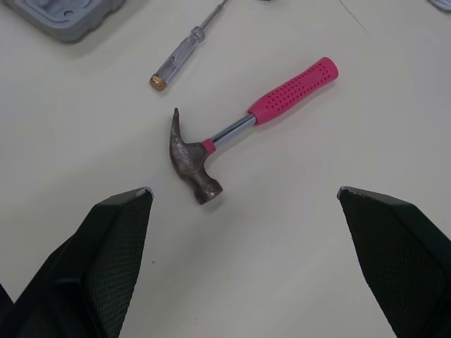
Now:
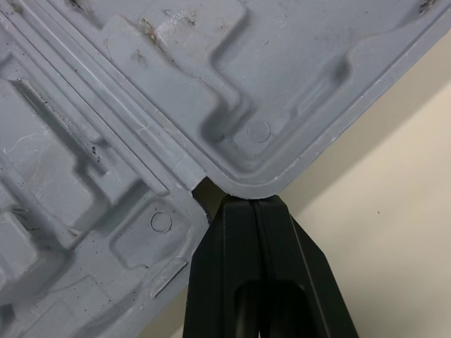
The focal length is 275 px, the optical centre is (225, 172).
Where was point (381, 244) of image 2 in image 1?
[76, 91]
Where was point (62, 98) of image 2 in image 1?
out of view
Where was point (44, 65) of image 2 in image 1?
out of view
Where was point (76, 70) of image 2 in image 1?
out of view
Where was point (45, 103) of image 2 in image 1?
out of view
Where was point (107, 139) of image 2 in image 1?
out of view
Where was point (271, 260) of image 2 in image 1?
on the gripper
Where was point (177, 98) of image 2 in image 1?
out of view
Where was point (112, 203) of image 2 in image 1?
out of view
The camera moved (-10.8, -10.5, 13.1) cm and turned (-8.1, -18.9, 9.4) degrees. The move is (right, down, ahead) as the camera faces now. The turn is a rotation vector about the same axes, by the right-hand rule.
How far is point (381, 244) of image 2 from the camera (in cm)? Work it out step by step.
Same point in image 1: (76, 91)
Lens distortion: small
With the camera's turn undone = (76, 91) rotated by (8.1, 18.9, -9.4) degrees = (162, 76)
Shift in x = 162 - 381 = -219 px
Pixels from centre = 162 - 225 = -63 px
Depth = (focal length * move right - pixels from centre * move ahead) / shift = (275 * (-10.8) - (-63) * 13.1) / (-219) = (-2970 - (-825.3)) / (-219) = -2144.7 / (-219) = 9.8 cm
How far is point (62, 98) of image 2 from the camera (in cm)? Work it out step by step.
Same point in image 1: out of view, so can't triangulate
Depth by eye ~ 9.8 cm
